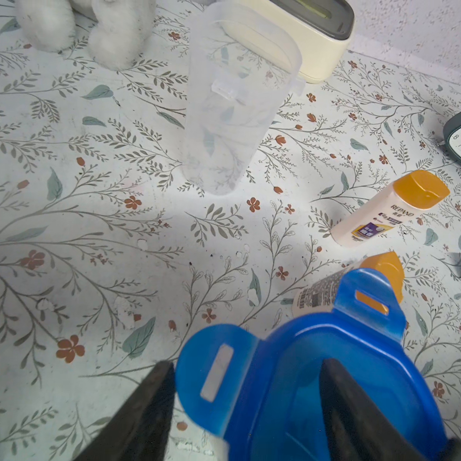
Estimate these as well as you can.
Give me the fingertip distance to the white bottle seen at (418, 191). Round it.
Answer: 20 centimeters.
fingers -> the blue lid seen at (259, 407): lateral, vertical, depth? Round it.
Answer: Right 0 centimeters, then down 0 centimeters, then back 1 centimeter.
